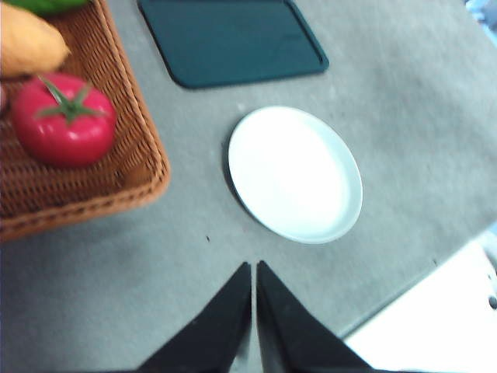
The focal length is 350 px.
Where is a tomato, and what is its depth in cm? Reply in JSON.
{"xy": [63, 118], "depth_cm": 28.3}
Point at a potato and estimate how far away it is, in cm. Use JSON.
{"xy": [35, 48], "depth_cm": 31.9}
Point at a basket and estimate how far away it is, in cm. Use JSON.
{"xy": [43, 197], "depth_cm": 31.6}
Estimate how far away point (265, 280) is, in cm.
10.5
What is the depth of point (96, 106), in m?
0.300
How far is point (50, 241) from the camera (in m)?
0.312
